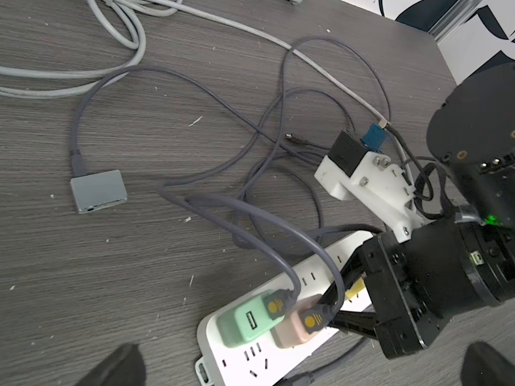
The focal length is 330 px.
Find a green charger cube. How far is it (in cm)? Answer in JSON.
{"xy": [246, 320], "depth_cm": 25.7}
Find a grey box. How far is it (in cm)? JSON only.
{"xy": [101, 188], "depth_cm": 29.5}
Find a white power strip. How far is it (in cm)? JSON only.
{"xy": [243, 370], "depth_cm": 27.4}
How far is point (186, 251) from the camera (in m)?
0.322
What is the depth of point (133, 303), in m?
0.281
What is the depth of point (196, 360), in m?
0.287
